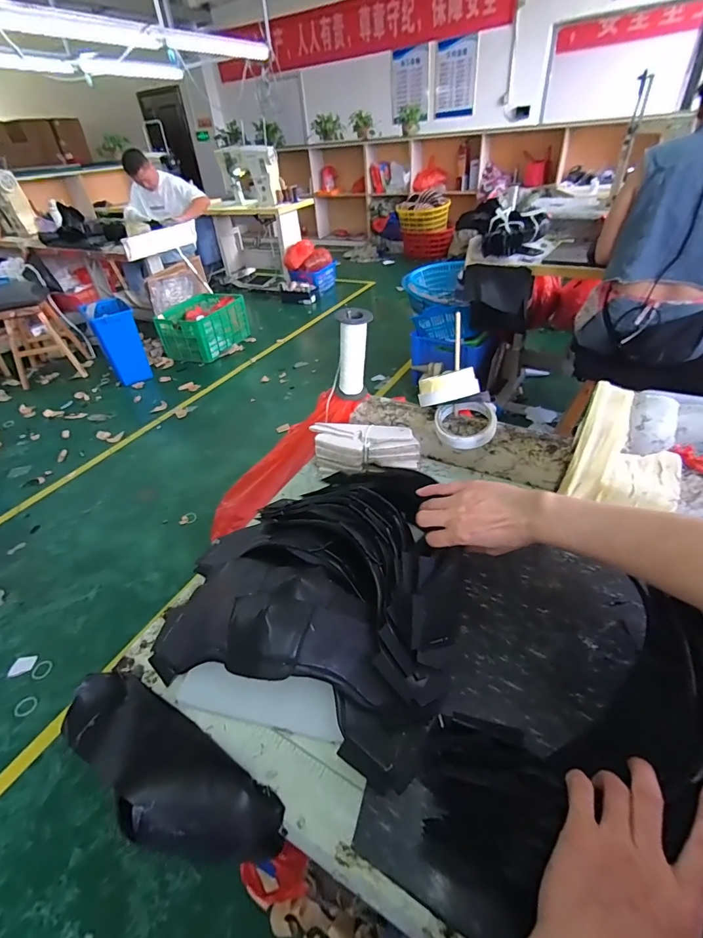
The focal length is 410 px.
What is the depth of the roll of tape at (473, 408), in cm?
65.3
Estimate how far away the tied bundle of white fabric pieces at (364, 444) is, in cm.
70.2
